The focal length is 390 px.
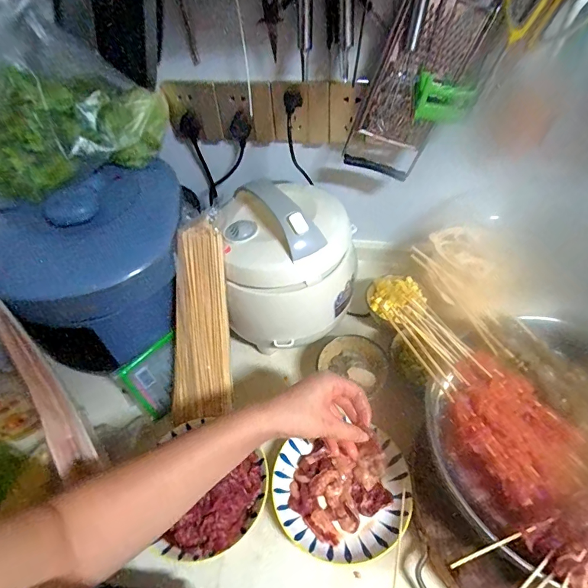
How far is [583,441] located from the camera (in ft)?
1.493

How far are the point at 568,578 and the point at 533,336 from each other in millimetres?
264

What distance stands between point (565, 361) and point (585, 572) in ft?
0.781

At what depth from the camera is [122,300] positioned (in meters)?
0.519

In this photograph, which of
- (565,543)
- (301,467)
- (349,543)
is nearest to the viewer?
(565,543)

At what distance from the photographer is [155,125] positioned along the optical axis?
1.923 feet

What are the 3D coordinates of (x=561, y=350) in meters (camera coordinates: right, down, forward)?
(0.343, 0.072, 0.501)

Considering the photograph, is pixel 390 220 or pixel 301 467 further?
pixel 390 220

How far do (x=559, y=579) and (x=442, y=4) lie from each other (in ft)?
1.928

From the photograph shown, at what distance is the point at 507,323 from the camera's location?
51.2cm

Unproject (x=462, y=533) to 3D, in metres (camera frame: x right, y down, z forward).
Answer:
(0.189, 0.268, 0.437)

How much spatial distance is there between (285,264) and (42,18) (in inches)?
16.41

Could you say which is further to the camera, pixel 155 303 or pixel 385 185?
pixel 385 185

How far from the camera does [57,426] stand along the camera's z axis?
490mm

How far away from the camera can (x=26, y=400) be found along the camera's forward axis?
56.8cm

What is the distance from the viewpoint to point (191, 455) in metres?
0.391

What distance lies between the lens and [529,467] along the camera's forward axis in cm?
44.5

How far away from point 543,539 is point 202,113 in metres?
0.688

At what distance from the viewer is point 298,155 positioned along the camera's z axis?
0.640 m

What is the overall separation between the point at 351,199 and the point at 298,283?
25.5cm

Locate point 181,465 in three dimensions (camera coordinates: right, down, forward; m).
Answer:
(-0.111, 0.170, 0.386)

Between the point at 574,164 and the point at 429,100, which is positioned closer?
the point at 429,100

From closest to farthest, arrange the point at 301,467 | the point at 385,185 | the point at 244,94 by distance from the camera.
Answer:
the point at 301,467 < the point at 244,94 < the point at 385,185
